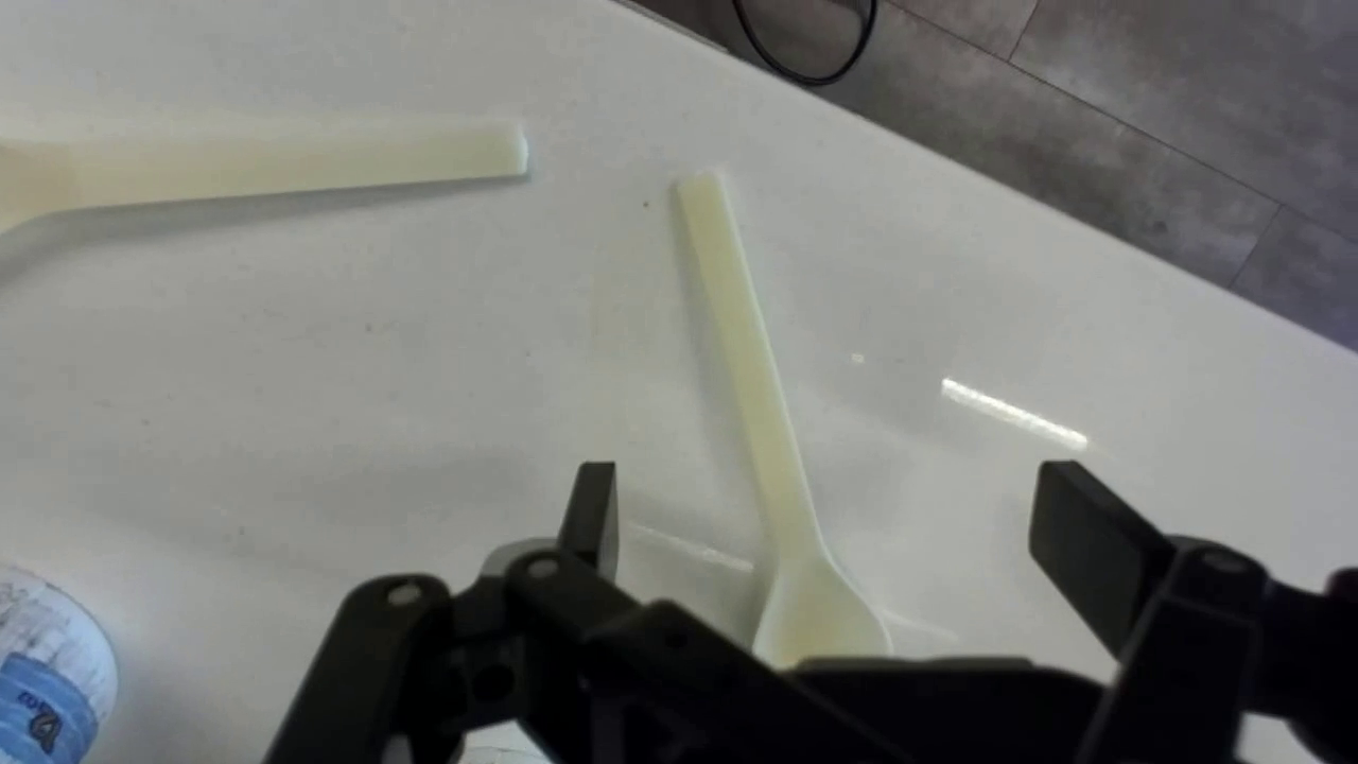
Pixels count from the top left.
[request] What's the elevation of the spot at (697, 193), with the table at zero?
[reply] 0.0 cm.
